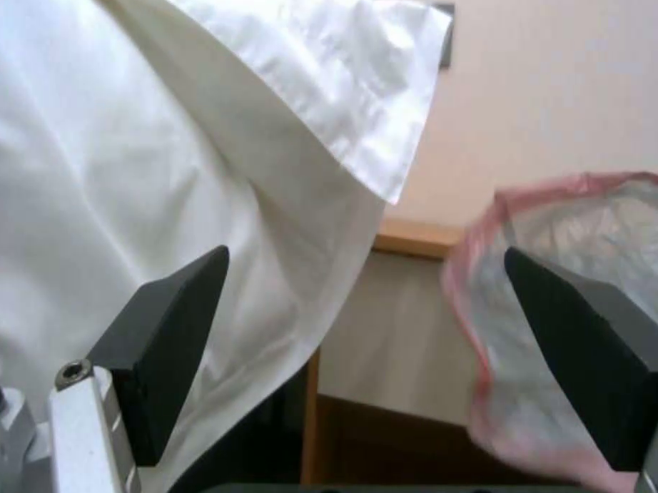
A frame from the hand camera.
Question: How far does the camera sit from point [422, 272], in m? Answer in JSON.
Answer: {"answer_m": 0.402}

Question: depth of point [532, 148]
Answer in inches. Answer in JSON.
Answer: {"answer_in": 26.3}

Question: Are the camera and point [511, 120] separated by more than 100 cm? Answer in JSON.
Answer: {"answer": false}

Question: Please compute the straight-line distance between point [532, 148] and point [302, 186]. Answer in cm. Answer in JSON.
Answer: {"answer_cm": 59.0}

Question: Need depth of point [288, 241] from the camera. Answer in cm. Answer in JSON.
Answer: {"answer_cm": 28.3}

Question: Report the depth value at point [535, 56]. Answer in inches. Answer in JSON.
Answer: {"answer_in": 25.9}

